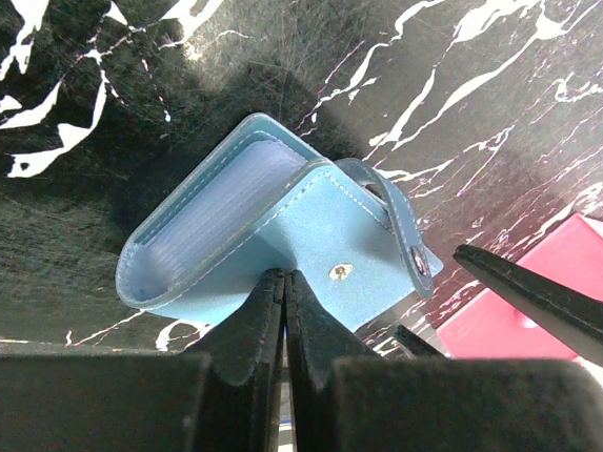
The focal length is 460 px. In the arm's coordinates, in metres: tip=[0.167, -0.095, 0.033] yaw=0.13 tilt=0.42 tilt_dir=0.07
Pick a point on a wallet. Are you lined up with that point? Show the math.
Wallet: at (270, 208)
Going straight down, the gripper lands at: (252, 218)
Gap right in the picture: about -0.003 m
Gap up in the picture: about 0.038 m
Picture right, in the arm's axes = (cos(yaw), sin(yaw)) = (cos(0.13), sin(0.13)) = (0.992, 0.130)
Picture up, in the arm's axes = (-sin(yaw), cos(yaw)) = (-0.130, 0.992)
Move = gap right * picture right + gap up * picture up = -0.003 * (0.992, 0.130) + 0.038 * (-0.130, 0.992) = (-0.008, 0.037) m
Target = tip + move = (0.167, -0.095) + (-0.008, 0.037) = (0.159, -0.058) m
Length of the move = sqrt((-0.008)^2 + 0.037^2) = 0.038 m
Lined up (within 0.02 m)? 0.038 >= 0.02, so no
